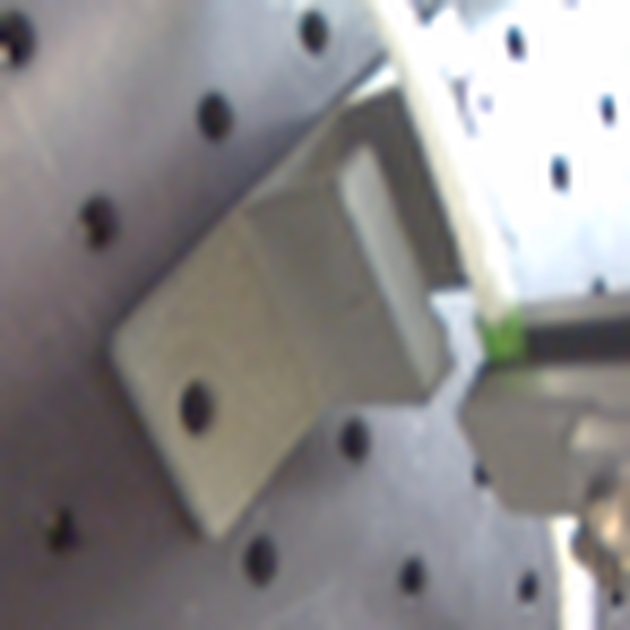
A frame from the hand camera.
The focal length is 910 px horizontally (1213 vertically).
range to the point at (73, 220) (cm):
13.6
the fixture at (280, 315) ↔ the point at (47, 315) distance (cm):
4.1
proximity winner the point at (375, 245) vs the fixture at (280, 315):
point at (375, 245)
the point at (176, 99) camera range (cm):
14.7
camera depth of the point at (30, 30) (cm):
13.3
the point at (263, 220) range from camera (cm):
14.7
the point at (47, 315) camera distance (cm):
13.3
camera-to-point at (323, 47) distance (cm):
16.7
